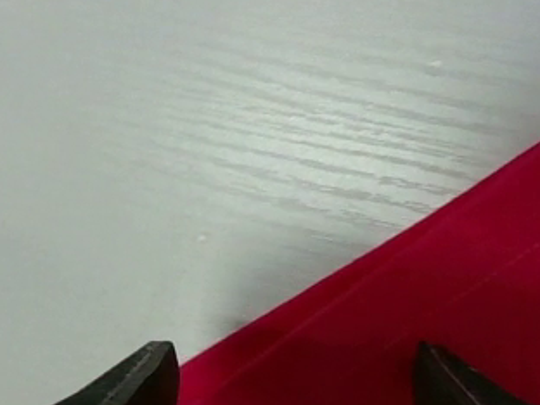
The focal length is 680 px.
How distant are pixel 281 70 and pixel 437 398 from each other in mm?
80

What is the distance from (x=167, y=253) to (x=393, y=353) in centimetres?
6.0

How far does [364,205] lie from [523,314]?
0.135ft

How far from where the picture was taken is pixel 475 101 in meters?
0.14

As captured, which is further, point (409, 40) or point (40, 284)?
point (40, 284)

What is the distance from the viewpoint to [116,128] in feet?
0.56

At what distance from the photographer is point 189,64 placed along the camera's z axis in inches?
6.47

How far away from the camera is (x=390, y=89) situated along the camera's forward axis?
14.8 centimetres

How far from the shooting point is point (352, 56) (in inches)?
5.94

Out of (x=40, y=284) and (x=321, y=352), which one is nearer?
(x=321, y=352)

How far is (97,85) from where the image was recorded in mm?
173

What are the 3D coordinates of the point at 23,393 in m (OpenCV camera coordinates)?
(-0.068, 0.053, 0.186)

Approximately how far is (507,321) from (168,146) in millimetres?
88

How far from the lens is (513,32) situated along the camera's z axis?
0.14 meters

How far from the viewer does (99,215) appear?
0.573ft

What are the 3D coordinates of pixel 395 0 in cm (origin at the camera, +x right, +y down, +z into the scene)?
(2.7, -4.3, 14.7)

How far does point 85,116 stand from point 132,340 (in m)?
0.06

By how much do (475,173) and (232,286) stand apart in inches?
2.42

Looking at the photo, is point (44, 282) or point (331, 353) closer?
point (331, 353)

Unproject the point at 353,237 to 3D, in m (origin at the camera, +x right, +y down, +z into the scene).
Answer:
(0.019, 0.008, 0.152)

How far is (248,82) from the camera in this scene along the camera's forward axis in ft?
0.52
